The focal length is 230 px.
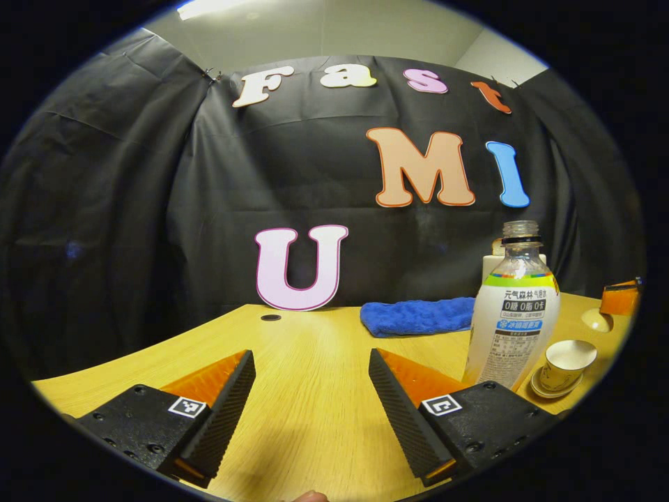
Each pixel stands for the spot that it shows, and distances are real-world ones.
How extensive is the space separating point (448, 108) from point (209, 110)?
1036 millimetres

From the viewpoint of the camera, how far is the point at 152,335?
1.760ft

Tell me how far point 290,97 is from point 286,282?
0.87 metres

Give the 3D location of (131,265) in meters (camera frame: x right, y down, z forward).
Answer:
(-0.639, 0.052, 0.487)

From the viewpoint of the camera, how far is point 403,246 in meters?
0.71

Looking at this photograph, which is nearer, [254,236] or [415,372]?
[415,372]

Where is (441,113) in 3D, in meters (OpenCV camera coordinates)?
(0.468, -0.647, 0.688)

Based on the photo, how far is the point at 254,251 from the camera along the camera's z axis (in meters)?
0.72

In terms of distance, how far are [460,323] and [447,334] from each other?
0.165 feet

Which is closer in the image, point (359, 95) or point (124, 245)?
point (124, 245)

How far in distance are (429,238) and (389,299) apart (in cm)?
26.7

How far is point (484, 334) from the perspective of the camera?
14.9 cm

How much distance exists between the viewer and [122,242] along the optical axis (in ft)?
1.49

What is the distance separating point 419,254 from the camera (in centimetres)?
70.9

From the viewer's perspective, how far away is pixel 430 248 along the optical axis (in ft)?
2.30

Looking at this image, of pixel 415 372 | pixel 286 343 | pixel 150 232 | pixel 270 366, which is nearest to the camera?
pixel 415 372

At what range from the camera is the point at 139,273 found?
51.5cm

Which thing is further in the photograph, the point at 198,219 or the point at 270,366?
the point at 198,219

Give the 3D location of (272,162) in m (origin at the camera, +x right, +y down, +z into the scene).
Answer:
(-0.219, -0.365, 0.728)

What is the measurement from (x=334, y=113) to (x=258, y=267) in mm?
713

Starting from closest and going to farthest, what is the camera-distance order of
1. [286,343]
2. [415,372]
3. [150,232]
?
[415,372] < [286,343] < [150,232]

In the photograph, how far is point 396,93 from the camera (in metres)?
0.71

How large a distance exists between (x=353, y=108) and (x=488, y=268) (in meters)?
0.81
